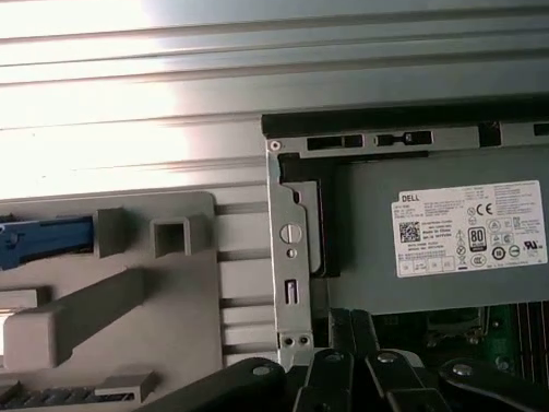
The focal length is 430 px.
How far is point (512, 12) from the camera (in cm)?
38.7
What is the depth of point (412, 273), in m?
0.214
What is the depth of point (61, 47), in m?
0.376
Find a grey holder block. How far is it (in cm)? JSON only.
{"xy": [178, 234], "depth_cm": 35.0}
